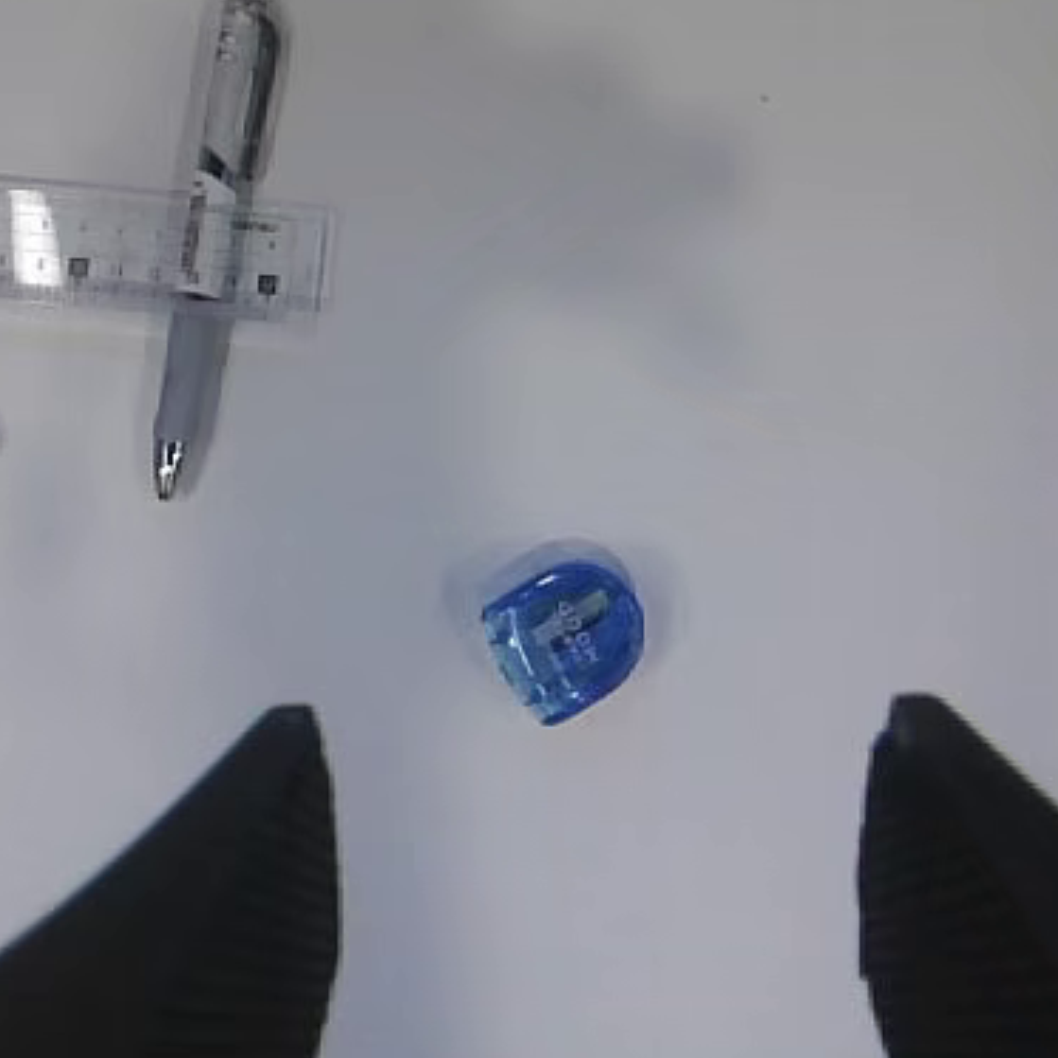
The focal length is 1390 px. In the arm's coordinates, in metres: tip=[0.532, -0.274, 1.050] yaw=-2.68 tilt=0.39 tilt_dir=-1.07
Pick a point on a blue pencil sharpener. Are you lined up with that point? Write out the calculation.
Blue pencil sharpener: pixel (563, 631)
Spot straight below the gripper: (588, 505)
Gap right in the image ≈ -0.008 m
Gap up in the image ≈ -0.031 m
Image right, in the arm's axes = (cos(yaw), sin(yaw)) = (cos(-2.68), sin(-2.68)) = (-0.895, -0.445)
Image up, in the arm's axes = (-sin(yaw), cos(yaw)) = (0.445, -0.895)
Move = gap right · image right + gap up · image up = -0.008 · (-0.895, -0.445) + (-0.031) · (0.445, -0.895) = (-0.007, 0.031) m
New position = tip + move = (0.532, -0.274) + (-0.007, 0.031) = (0.525, -0.243) m
Distance to move = √((-0.007)² + 0.031²) = 0.032 m
Lined up (within 0.02 m)? 0.032 ≥ 0.02, so no
